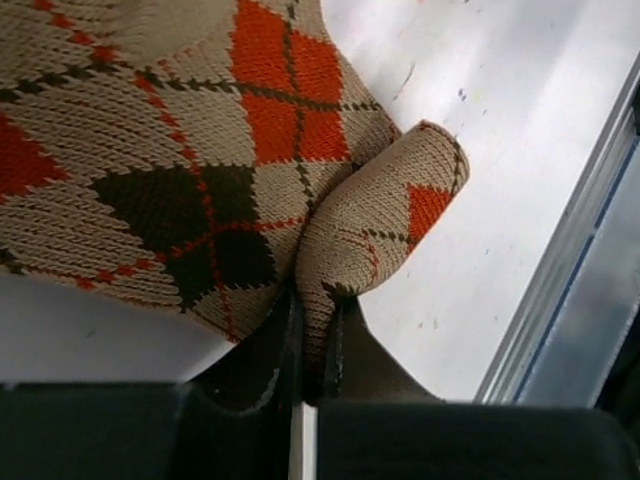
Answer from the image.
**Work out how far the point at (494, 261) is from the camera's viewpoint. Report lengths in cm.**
I'd say 27.2 centimetres.

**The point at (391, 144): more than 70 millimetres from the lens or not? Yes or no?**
Yes.

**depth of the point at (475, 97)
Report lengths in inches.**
Somewhere near 7.7 inches.

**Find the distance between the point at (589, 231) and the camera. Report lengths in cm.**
Looks like 38.0 centimetres.

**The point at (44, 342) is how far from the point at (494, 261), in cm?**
Around 22.4 centimetres, point to point.

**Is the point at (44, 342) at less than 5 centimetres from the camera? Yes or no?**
No.

